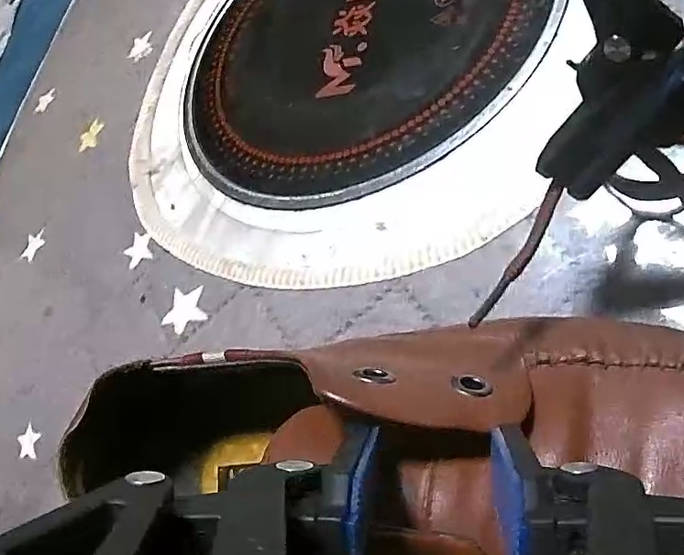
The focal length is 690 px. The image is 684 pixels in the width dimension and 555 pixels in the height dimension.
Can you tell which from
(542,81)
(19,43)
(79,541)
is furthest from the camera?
(19,43)

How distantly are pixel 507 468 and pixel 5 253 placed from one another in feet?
1.382

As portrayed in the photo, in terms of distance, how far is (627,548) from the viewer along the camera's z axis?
0.076 meters

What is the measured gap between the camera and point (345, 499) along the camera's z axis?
103mm

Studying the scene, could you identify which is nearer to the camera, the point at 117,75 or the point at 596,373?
the point at 596,373

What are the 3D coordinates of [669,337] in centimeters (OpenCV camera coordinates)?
(8.8, 1.7, 16.9)

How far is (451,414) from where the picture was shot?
0.514 ft

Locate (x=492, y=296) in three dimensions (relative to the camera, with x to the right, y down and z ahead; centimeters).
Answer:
(5.3, 0.7, 23.7)

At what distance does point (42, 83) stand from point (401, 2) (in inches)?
13.13

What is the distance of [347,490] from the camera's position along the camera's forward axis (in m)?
0.106

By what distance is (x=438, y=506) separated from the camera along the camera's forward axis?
151mm

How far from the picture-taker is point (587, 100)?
0.168 metres

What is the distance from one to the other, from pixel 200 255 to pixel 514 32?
18.1 centimetres

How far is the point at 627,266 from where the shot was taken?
0.217 meters

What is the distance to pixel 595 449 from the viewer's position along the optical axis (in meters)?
0.154

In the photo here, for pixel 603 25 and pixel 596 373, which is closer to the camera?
pixel 603 25

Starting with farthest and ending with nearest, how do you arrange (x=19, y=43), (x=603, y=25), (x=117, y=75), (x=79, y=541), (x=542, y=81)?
1. (x=19, y=43)
2. (x=117, y=75)
3. (x=542, y=81)
4. (x=603, y=25)
5. (x=79, y=541)

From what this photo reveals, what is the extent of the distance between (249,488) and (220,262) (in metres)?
0.228

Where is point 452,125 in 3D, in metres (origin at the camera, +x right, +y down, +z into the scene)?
(0.046, -0.065, 0.283)

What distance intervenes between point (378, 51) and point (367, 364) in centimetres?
20.2

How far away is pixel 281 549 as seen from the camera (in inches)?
3.17

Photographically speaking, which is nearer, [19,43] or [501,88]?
[501,88]
